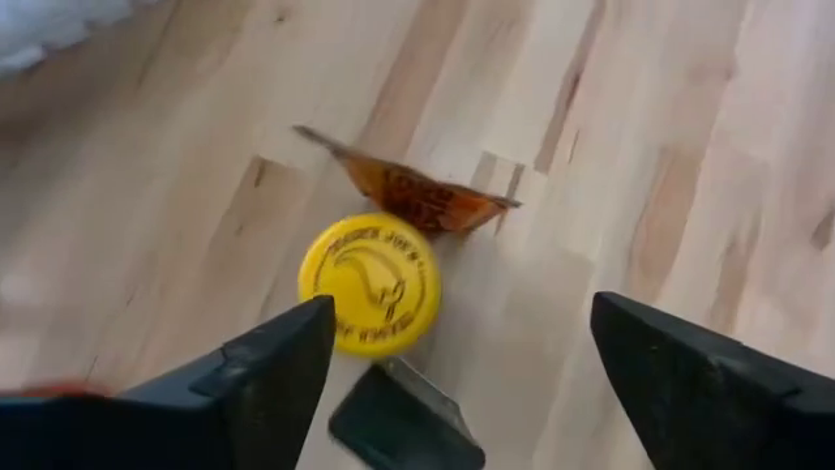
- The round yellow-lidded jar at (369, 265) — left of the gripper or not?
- Yes.
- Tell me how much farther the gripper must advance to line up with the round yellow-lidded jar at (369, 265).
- About 3.3 cm.
